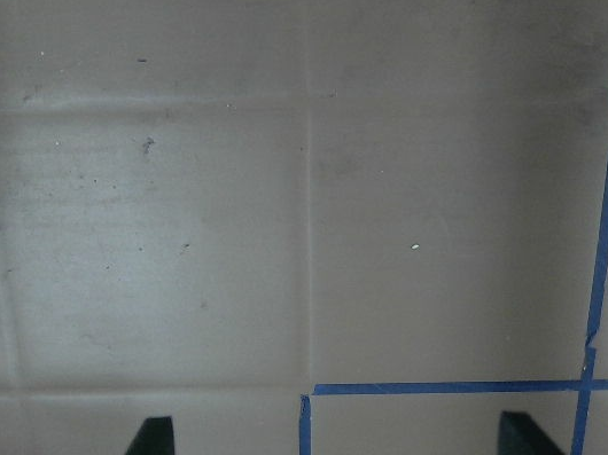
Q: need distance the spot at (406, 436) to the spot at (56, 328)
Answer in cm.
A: Around 31.2 centimetres.
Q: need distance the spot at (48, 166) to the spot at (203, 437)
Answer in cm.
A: Around 26.1 centimetres.
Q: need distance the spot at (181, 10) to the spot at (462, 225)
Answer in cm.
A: Around 26.7 centimetres.
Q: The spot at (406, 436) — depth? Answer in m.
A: About 0.462 metres.
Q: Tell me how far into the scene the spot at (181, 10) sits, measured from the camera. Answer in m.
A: Depth: 0.387 metres.
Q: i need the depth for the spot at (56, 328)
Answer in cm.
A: About 43.7 centimetres from the camera.
